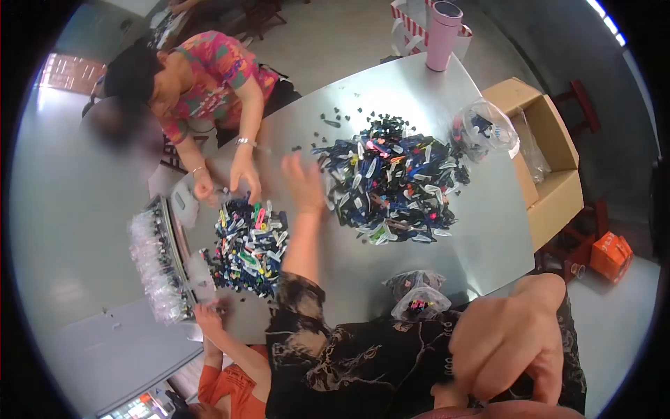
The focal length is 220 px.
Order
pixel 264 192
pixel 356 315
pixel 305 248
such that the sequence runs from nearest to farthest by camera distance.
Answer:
pixel 305 248 < pixel 356 315 < pixel 264 192

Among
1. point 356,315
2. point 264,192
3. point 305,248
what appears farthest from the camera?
point 264,192

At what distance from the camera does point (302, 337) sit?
292 mm

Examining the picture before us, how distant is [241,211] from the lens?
1.982 ft

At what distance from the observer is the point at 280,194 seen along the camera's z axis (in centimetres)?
60.7

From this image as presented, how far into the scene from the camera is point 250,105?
1.779 ft

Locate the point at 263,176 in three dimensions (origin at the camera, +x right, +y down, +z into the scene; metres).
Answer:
(-0.235, -0.109, 0.627)

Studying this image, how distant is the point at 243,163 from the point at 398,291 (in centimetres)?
49.9

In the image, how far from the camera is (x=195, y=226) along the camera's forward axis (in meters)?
0.67

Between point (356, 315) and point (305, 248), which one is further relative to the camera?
point (356, 315)

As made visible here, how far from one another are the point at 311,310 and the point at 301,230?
0.17 m

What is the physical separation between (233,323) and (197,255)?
0.29 meters

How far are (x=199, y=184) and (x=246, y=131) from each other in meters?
0.21

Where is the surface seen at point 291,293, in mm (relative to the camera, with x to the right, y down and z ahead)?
(-90, 151, 371)

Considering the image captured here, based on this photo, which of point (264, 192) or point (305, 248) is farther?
point (264, 192)

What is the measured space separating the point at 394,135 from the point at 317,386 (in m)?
0.52

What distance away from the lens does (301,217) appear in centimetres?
46.1

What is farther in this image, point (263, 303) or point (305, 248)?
point (263, 303)

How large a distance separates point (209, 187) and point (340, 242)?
0.41 m

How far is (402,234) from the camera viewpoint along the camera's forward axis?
495mm

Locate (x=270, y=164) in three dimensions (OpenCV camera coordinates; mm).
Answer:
(-210, -143, 612)

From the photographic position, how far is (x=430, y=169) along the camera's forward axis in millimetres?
459

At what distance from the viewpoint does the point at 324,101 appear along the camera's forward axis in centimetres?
54.1
